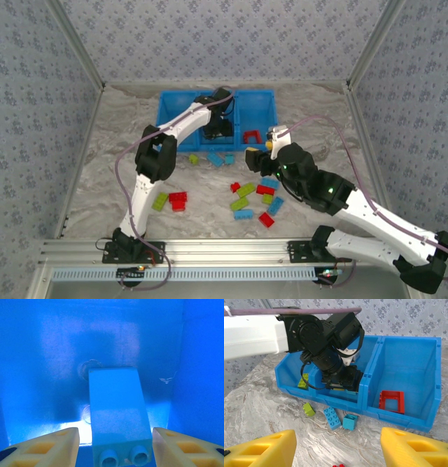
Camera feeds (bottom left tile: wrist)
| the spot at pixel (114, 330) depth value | 3.5 in. |
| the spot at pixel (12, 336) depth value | 3.2 in. |
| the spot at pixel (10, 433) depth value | 3.8 in. |
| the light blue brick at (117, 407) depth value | 3.0 in. |
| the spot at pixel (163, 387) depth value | 4.2 in. |
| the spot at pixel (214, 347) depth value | 2.9 in. |
